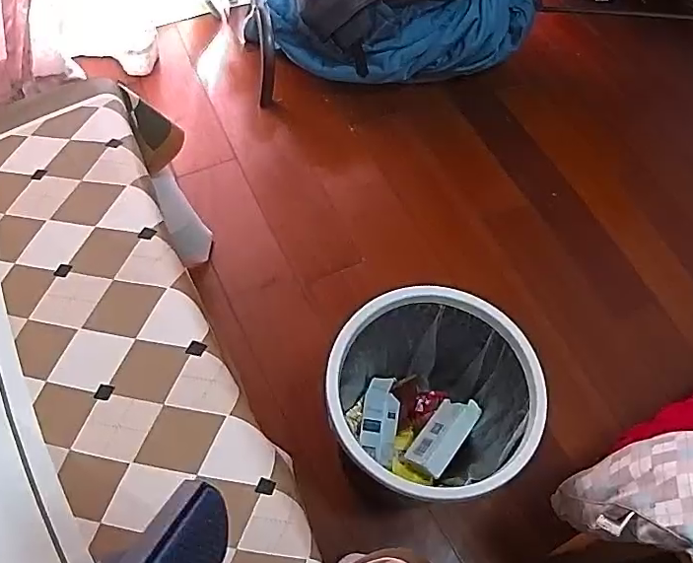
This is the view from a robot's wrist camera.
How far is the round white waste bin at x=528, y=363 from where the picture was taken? approx. 68.1cm
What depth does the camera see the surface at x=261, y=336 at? approx. 96.6cm
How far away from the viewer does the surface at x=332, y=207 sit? approx. 111.2cm
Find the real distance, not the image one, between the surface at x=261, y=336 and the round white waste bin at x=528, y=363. approx. 45.1cm
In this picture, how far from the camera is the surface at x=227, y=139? approx. 117.2cm
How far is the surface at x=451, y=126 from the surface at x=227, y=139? approx. 47.3cm
